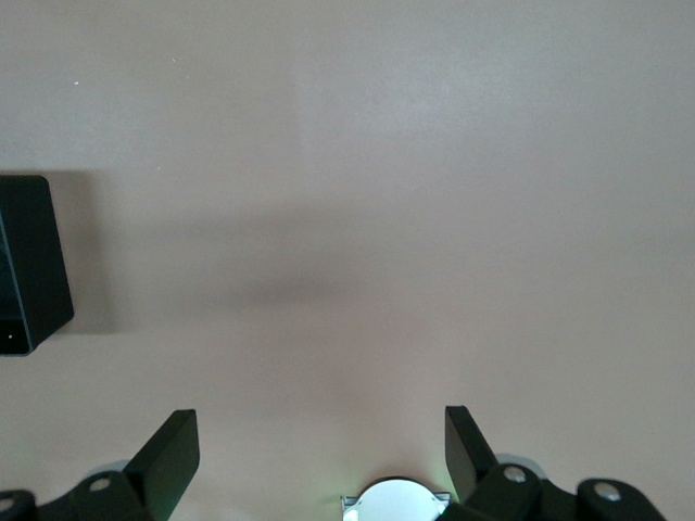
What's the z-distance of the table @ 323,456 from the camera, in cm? About 71.1 centimeters.
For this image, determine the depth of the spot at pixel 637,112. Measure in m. Somewhere near 0.543 meters.
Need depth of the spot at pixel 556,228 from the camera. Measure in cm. 59.0 centimeters or so.
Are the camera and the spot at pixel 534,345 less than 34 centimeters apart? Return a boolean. False
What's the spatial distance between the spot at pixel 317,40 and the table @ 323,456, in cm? 64.0 centimeters
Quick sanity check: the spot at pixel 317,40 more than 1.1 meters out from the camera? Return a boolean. False
